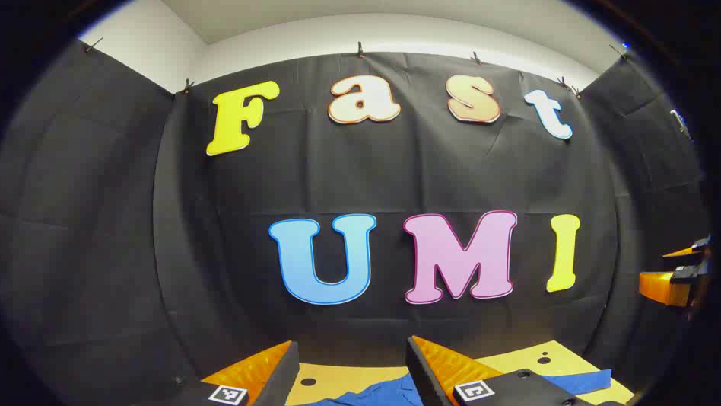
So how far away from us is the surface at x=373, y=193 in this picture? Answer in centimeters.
About 73 centimeters.
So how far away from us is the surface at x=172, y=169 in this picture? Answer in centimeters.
About 76 centimeters.
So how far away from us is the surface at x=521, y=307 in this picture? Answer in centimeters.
About 57 centimeters.
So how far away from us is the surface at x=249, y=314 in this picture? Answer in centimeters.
About 76 centimeters.
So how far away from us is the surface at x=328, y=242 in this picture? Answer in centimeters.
About 74 centimeters.
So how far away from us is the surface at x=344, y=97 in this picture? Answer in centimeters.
About 77 centimeters.
